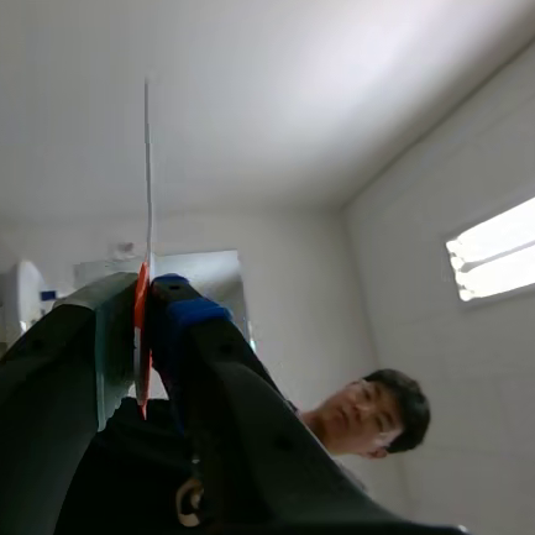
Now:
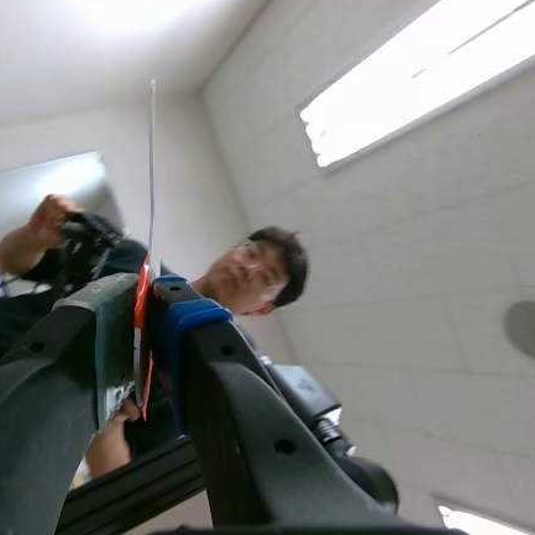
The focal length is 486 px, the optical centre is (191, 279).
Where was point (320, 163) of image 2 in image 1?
[463, 297]
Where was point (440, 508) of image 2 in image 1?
out of view
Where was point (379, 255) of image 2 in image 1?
[522, 407]
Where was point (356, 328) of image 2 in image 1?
[486, 482]
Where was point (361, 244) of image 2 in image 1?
[500, 390]
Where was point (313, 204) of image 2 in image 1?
[449, 337]
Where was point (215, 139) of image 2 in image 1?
[353, 254]
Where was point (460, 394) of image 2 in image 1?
out of view
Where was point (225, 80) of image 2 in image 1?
[371, 201]
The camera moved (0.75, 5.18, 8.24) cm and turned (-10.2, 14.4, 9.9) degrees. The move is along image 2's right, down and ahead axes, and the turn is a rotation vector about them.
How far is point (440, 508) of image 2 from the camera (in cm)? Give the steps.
In image 1: out of view, so can't triangulate
Depth ≈ 205.5 cm
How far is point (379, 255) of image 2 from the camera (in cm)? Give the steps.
In image 1: (522, 407)
Lens distortion: too large to triangulate
Depth ≈ 188.7 cm
